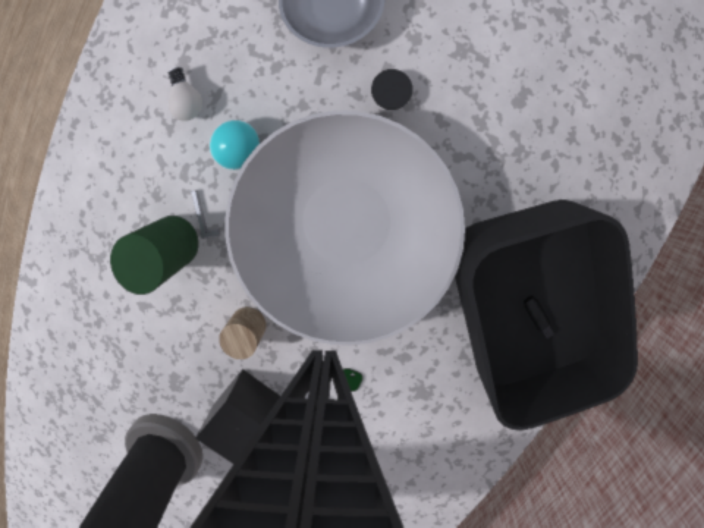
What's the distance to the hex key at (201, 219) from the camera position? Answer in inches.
15.1
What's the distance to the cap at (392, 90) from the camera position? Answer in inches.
13.4
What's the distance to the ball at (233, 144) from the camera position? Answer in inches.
13.1
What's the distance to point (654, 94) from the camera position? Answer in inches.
13.3
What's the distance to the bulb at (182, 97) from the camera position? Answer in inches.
13.1
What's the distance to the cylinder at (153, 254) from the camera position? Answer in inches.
12.6
